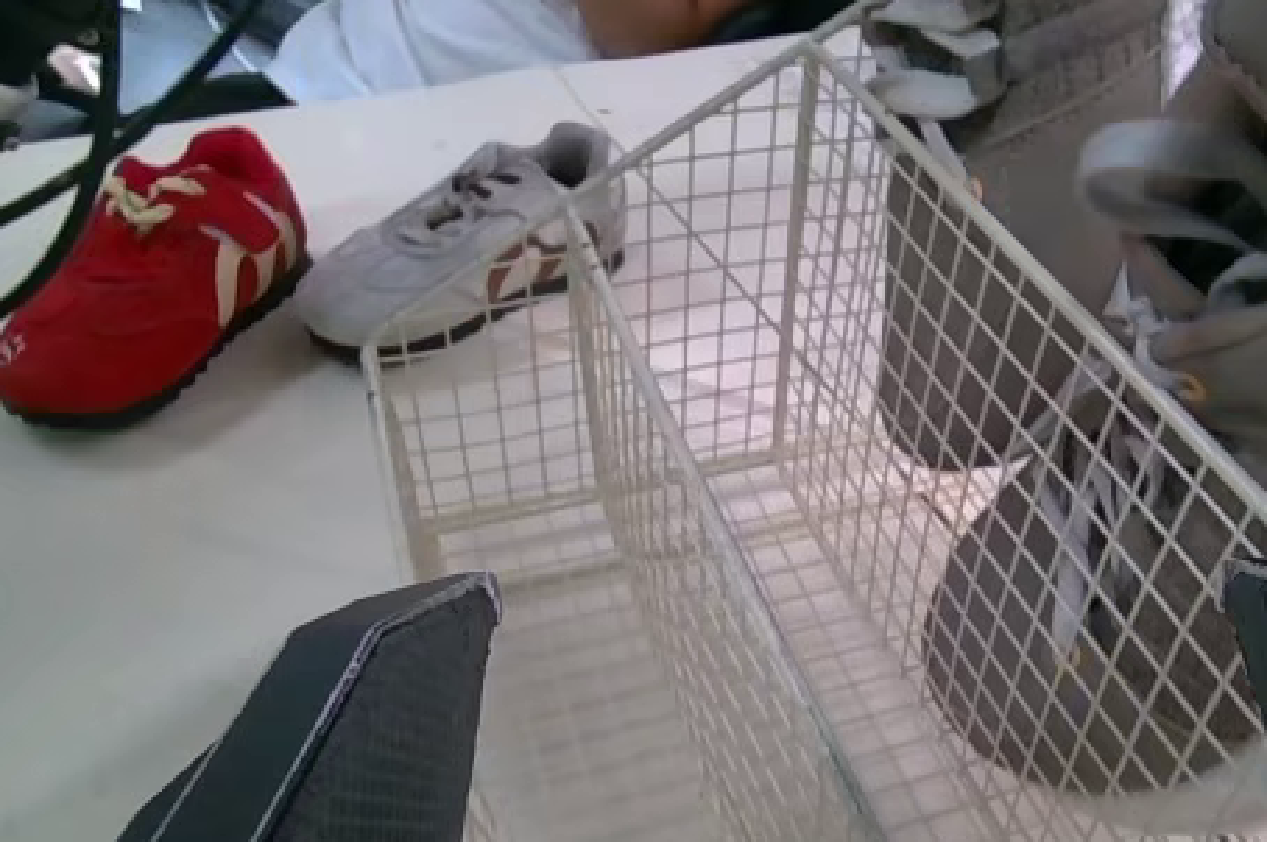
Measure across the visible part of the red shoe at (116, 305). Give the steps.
Physical span ≈ 15.3 cm
Edge pixels: (7, 404), (275, 164)
Span in pixels = √((275 - 7)² + (404 - 164)²) = 360 px
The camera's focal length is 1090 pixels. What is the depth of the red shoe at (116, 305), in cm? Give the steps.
Depth = focal length × physical span / span in pixels = 1090 × 15.3 / 360 = 46.3 cm
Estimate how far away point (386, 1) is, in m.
1.02
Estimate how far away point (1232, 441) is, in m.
0.17
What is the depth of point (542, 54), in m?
0.99
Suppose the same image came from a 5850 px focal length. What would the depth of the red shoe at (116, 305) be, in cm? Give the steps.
Depth = focal length × physical span / span in pixels = 5850 × 15.3 / 360 = 248.6 cm
